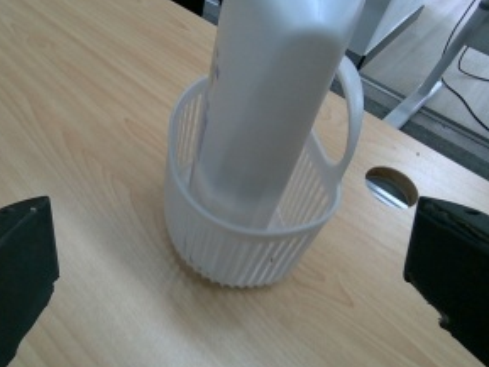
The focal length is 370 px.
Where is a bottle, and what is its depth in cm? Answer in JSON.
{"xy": [286, 22], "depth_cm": 13.5}
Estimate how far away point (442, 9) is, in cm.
207.9
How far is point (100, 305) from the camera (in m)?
0.244
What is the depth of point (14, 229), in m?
0.072
